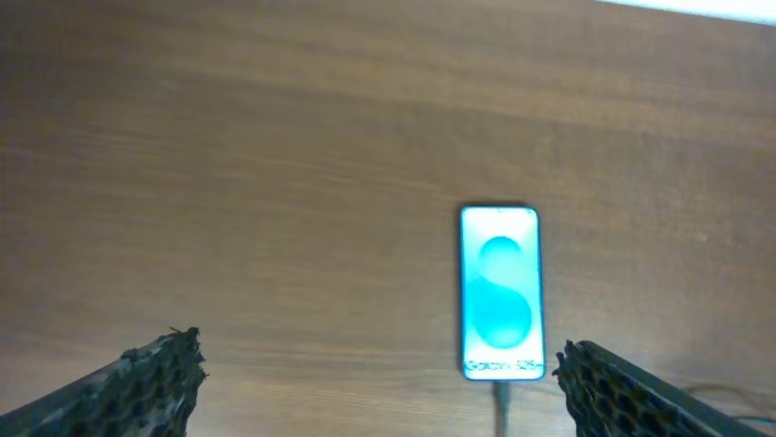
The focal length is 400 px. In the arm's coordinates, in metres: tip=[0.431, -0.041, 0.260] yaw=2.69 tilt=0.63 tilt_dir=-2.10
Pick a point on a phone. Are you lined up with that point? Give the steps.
Phone: pixel (502, 316)
Spot straight below the gripper: (370, 305)
Offset right in the picture ≈ 0.121 m
Offset up in the picture ≈ -0.009 m
Picture right, in the arm's axes = (cos(yaw), sin(yaw)) = (cos(2.69), sin(2.69)) = (-0.900, 0.436)
Picture up, in the arm's axes = (-sin(yaw), cos(yaw)) = (-0.436, -0.900)
Move = offset right × picture right + offset up × picture up = 0.121 × (-0.900, 0.436) + (-0.009) × (-0.436, -0.900) = (-0.105, 0.061) m
Goal = tip + move = (0.431, -0.041) + (-0.105, 0.061) = (0.326, 0.020) m
Length of the move = √((-0.105)² + 0.061²) = 0.121 m
Lined up (within 0.02 m)? 0.121 ≥ 0.02, so no
